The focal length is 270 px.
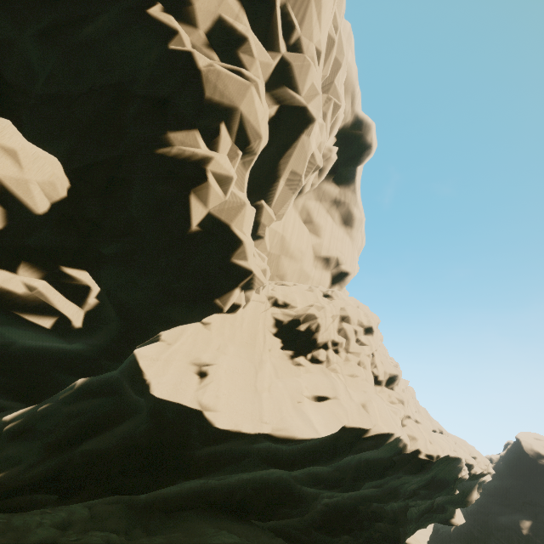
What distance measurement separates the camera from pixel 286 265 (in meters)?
21.5

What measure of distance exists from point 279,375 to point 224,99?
11172 mm

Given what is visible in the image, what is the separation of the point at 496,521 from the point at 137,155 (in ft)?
229

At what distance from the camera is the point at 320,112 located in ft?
52.0

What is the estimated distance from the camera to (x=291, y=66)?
13.8 meters

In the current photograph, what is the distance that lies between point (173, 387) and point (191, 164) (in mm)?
7930

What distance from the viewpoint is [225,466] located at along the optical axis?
705cm

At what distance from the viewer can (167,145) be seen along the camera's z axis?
10.5 meters

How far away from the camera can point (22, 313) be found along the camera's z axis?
8227 mm

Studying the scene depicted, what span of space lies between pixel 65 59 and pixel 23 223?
6.78 metres

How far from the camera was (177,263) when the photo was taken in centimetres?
1113

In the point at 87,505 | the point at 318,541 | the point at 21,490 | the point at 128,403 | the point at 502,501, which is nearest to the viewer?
the point at 21,490

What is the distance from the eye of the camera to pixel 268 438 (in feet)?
21.3

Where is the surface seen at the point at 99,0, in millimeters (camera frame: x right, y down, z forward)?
(-6383, -10070, 10086)

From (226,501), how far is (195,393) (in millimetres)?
11342

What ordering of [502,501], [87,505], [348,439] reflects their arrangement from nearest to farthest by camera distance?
[348,439] → [87,505] → [502,501]

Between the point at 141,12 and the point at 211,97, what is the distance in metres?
3.67

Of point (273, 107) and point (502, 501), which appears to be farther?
point (502, 501)

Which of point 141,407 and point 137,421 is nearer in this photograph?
point 137,421

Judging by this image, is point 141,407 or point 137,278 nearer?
point 141,407

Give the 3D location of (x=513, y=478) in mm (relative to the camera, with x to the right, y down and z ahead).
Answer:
(43759, 37452, 49219)

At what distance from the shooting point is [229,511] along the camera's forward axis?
13.8m

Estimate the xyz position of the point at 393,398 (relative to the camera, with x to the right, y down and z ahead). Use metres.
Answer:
(5.78, 5.98, 12.88)
